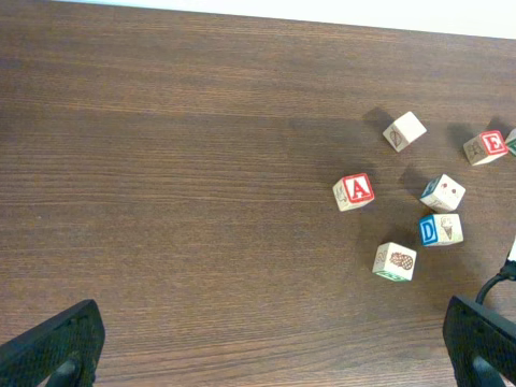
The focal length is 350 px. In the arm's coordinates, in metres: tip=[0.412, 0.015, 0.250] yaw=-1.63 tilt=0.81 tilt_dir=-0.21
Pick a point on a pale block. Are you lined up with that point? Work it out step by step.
Pale block: pixel (396, 257)
Going straight down, the gripper lands at: (233, 317)
Gap right in the image ≈ 0.160 m
Gap up in the image ≈ 0.059 m
Image right, in the arm's axes = (cos(yaw), sin(yaw)) = (cos(-1.63), sin(-1.63)) = (-0.059, -0.998)
Image up, in the arm's axes = (-sin(yaw), cos(yaw)) = (0.998, -0.059)
Move = gap right × image right + gap up × image up = 0.160 × (-0.059, -0.998) + 0.059 × (0.998, -0.059) = (0.049, -0.163) m
New position = tip + move = (0.412, 0.015) + (0.049, -0.163) = (0.461, -0.148) m
Length of the move = √(0.049² + (-0.163)²) = 0.170 m
Lined up (within 0.02 m)? 0.170 ≥ 0.02, so no
